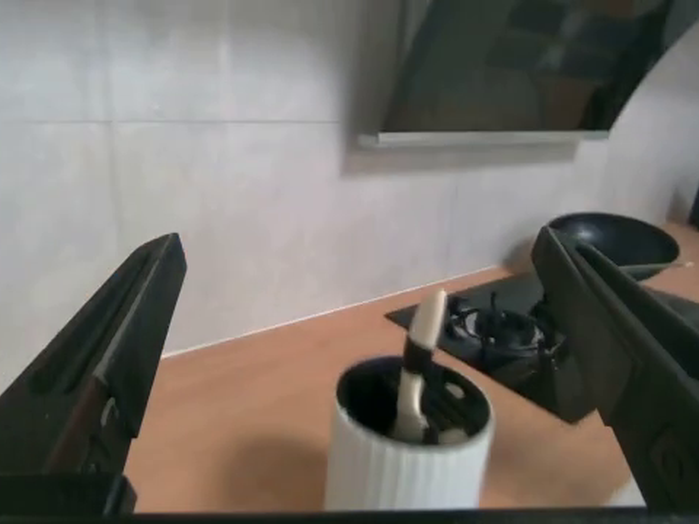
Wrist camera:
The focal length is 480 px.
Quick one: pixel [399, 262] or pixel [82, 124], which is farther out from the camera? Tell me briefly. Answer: Looks like pixel [399, 262].
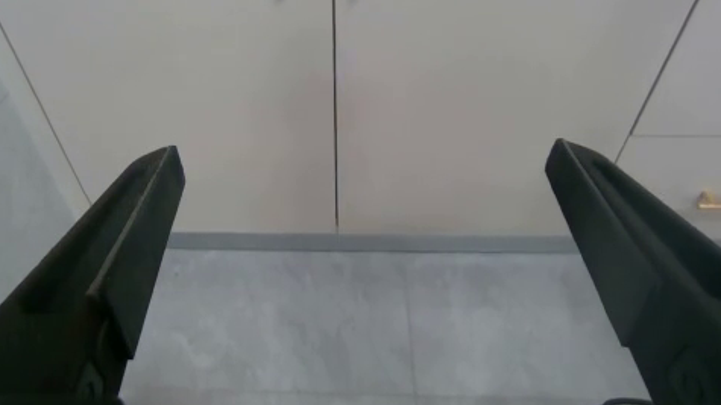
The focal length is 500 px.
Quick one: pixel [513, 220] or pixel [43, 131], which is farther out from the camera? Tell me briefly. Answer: Looks like pixel [513, 220].
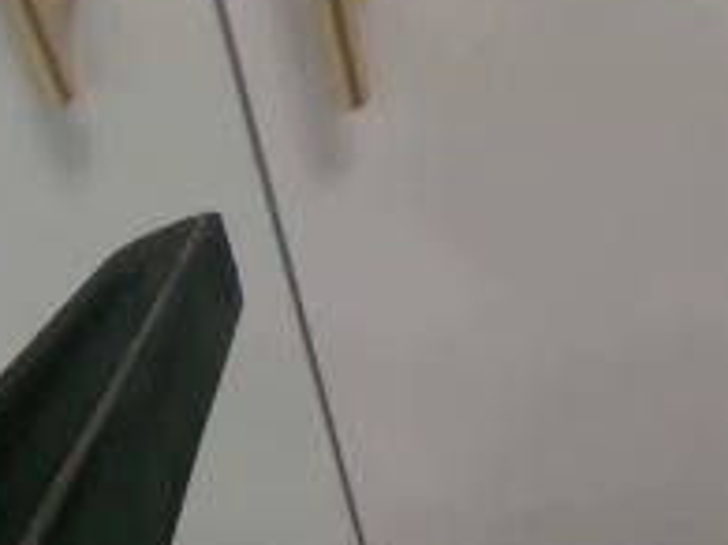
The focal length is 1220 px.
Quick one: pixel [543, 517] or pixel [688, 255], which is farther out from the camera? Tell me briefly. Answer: Looks like pixel [543, 517].
